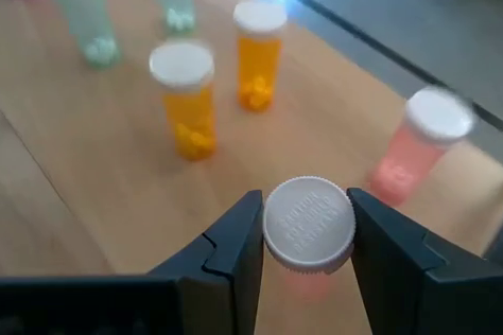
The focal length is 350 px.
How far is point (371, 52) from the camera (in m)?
1.782
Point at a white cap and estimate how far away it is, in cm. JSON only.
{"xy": [309, 219], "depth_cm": 9.5}
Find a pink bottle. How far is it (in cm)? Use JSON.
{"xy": [439, 121], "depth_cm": 13.8}
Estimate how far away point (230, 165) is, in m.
0.186
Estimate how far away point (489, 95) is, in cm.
169.4
